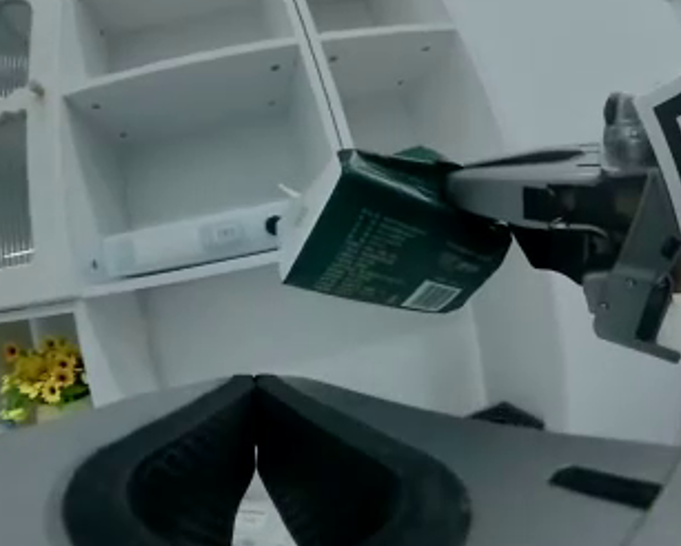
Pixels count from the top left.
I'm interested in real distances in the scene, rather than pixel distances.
| measured distance pixel <442, 256> to pixel <329, 227> | 8.6cm |
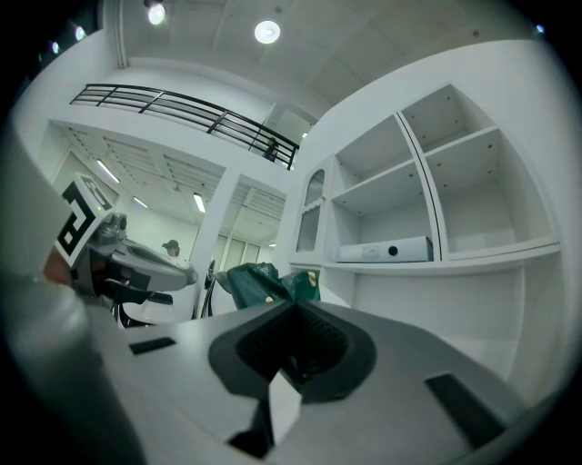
| measured distance pixel <187, 229> to pixel <276, 205> | 398.4cm |
